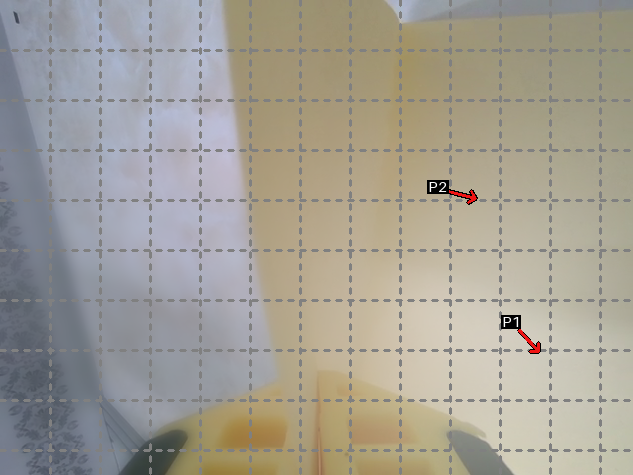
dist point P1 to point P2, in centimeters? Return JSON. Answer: {"value_cm": 4.5}
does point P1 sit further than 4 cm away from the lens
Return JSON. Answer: {"value": true}
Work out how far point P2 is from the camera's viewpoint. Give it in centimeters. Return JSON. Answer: {"value_cm": 10.8}
